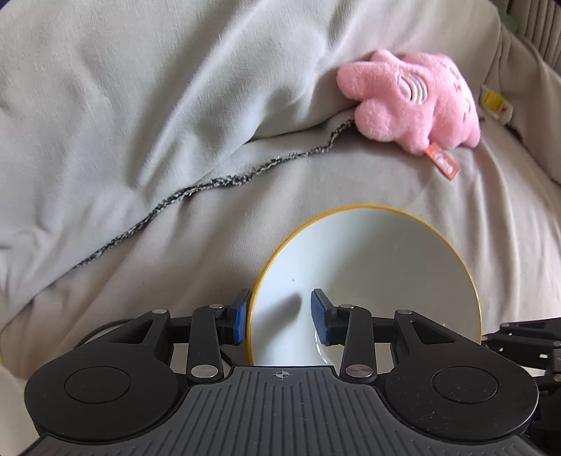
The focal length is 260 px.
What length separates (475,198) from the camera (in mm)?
257

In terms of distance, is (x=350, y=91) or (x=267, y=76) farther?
(x=350, y=91)

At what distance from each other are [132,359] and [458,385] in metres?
0.090

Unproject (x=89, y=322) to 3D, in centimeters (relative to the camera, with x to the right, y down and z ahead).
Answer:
(-16.5, 7.9, 17.1)

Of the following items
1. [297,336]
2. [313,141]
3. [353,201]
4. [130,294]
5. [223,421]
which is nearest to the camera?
[223,421]

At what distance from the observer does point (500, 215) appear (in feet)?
0.798

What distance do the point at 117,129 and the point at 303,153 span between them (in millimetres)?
187

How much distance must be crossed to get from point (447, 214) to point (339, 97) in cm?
18.0

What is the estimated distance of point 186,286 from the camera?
0.197 metres

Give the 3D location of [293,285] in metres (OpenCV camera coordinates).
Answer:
(0.007, 0.031, 0.149)

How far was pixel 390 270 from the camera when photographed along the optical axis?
0.170m

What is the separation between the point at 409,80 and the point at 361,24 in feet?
0.283

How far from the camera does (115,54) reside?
0.133 metres

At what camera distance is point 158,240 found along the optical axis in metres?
0.217

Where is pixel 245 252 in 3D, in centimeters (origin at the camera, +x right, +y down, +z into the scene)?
(-2.9, 1.7, 21.4)

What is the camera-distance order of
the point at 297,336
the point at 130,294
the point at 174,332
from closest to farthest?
the point at 174,332 → the point at 297,336 → the point at 130,294

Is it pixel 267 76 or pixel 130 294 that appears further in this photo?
pixel 267 76

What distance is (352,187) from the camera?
25.5 cm

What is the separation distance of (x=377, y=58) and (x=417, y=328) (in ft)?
1.009

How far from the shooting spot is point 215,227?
228mm

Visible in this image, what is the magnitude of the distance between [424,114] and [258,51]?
19.5cm

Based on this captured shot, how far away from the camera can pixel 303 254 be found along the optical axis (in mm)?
152

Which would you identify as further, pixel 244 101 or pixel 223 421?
pixel 244 101
